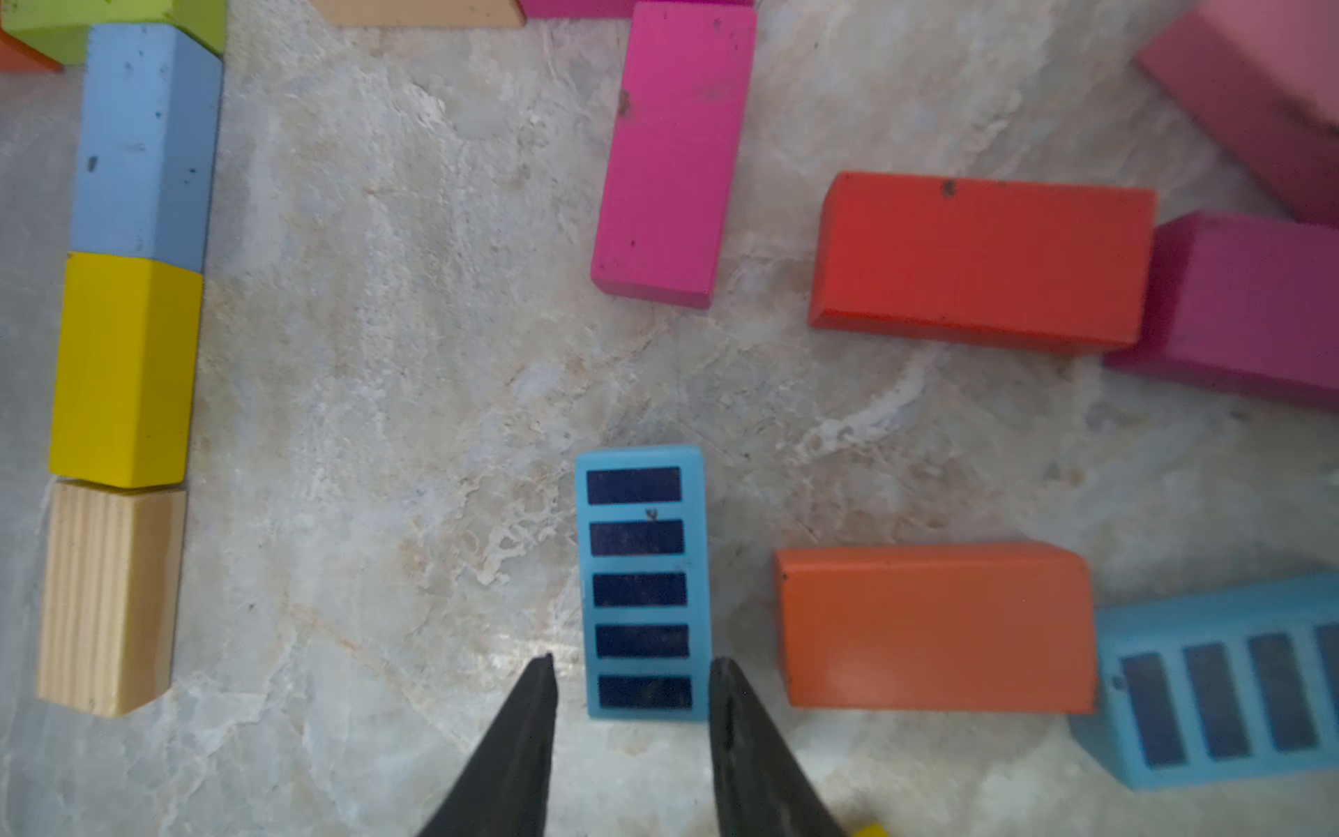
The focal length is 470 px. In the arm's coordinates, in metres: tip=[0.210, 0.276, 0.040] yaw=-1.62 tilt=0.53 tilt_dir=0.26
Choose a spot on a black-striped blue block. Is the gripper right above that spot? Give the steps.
Black-striped blue block: at (640, 579)
Going straight down, the gripper lands at: (650, 665)
Gap right in the picture ~ -0.003 m
Gap up in the picture ~ 0.017 m
Picture right, in the arm's axes = (cos(yaw), sin(yaw)) = (cos(-1.62), sin(-1.62)) = (-0.049, -0.999)
Picture up, in the arm's axes = (-sin(yaw), cos(yaw)) = (0.999, -0.049)
Move = gap right * picture right + gap up * picture up = -0.003 * (-0.049, -0.999) + 0.017 * (0.999, -0.049) = (0.017, 0.002) m
Goal = tip + move = (0.210, 0.276) + (0.017, 0.002) = (0.227, 0.278) m
Length of the move = sqrt(0.017**2 + 0.002**2) = 0.017 m
Lined up (within 0.02 m)? 0.017 < 0.02, so yes
